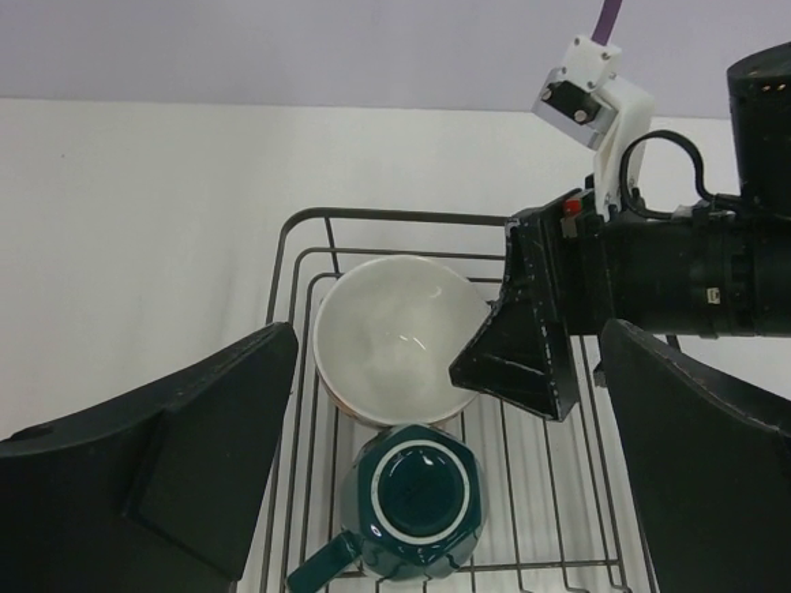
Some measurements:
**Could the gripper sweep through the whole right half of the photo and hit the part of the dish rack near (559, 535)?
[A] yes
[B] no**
[A] yes

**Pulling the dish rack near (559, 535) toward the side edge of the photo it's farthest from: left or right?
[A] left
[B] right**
[A] left

